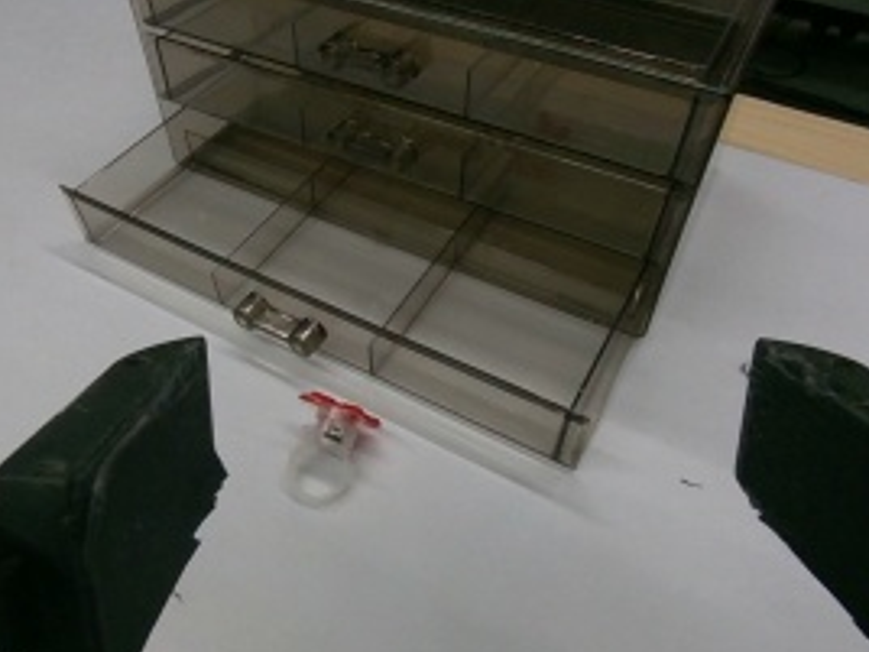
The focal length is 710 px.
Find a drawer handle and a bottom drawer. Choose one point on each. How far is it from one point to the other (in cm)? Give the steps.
Drawer handle: pixel (296, 332), depth ≈ 25.0 cm
Bottom drawer: pixel (384, 274), depth ≈ 29.4 cm
Difference across the image ≈ 3.8 cm
Depth difference = 29.4 − 25.0 = 4.4 cm
Total distance = √(difference across the image² + depth difference²) = √(3.8² + 4.4²) = 5.8 cm
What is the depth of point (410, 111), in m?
0.25
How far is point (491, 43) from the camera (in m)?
0.22
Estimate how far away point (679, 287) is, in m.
0.29
